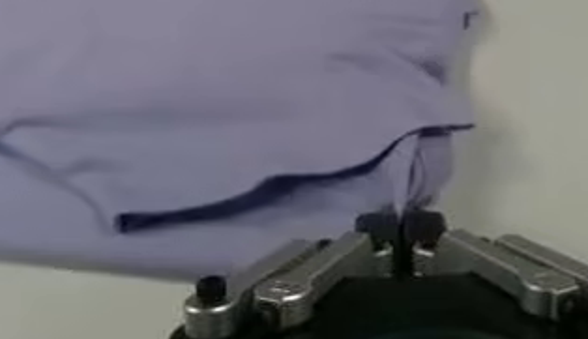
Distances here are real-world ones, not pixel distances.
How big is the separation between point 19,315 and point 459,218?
16.5 cm

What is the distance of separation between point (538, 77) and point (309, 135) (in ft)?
0.378

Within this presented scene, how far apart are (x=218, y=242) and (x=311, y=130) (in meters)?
0.068

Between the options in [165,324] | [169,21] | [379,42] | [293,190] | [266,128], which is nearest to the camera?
[165,324]

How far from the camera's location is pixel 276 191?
26.5 centimetres

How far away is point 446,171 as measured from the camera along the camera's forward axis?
0.833ft

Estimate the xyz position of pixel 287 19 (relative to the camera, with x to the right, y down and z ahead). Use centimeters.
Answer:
(-0.3, -8.8, 36.8)

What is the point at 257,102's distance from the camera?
31.2cm

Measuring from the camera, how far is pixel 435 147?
264mm

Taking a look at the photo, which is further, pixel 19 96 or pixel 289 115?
pixel 19 96

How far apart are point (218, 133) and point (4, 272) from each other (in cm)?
9.9

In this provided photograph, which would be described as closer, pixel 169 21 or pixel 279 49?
pixel 279 49

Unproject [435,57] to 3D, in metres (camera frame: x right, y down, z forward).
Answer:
(0.073, -0.058, 0.311)

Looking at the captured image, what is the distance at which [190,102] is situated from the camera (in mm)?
323

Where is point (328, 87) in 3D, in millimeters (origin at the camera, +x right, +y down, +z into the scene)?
(18, -41, 309)

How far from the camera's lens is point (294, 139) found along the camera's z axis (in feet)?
0.932

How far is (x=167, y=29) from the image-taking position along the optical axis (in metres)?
0.386

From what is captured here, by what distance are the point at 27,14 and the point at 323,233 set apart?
0.283 m

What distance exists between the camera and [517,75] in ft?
0.958

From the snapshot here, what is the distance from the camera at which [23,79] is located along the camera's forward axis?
1.220ft

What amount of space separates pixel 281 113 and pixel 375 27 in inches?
3.29

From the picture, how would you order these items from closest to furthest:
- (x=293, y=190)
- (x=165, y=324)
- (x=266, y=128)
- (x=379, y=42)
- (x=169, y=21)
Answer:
1. (x=165, y=324)
2. (x=293, y=190)
3. (x=266, y=128)
4. (x=379, y=42)
5. (x=169, y=21)

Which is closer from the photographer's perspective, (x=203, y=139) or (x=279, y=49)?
(x=203, y=139)
